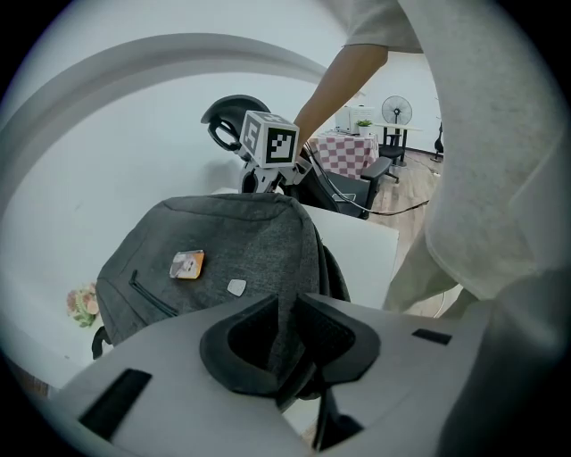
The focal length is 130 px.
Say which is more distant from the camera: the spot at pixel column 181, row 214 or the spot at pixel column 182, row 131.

The spot at pixel column 182, row 131

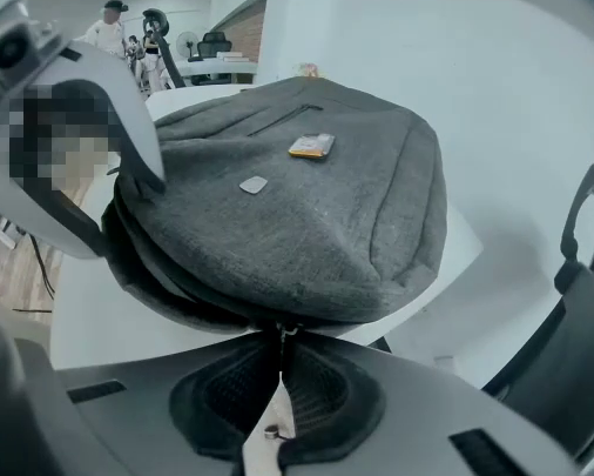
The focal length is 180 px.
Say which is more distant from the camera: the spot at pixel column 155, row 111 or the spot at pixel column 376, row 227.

The spot at pixel column 155, row 111

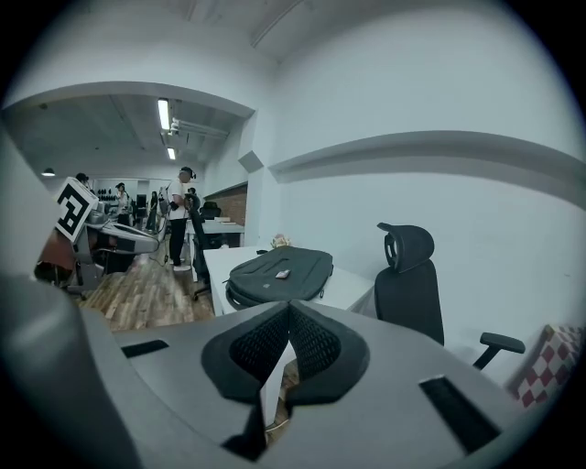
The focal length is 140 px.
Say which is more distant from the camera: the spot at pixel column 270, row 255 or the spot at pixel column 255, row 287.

The spot at pixel column 270, row 255

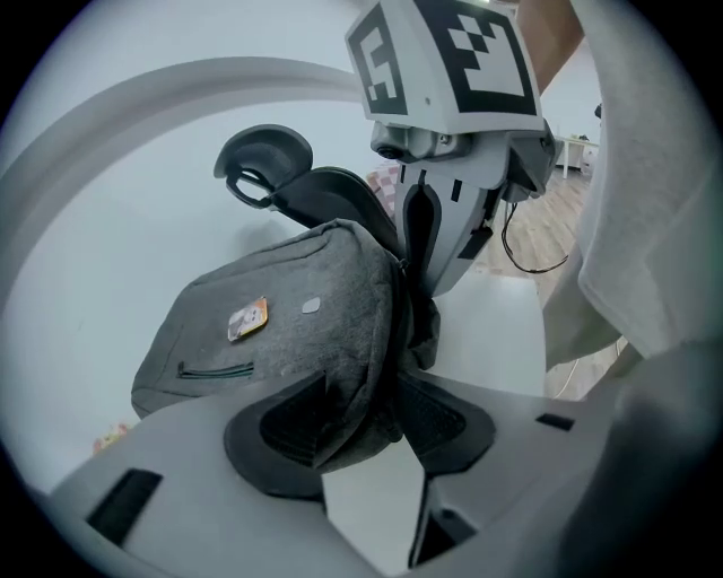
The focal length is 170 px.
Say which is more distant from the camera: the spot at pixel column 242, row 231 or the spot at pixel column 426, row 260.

The spot at pixel column 242, row 231

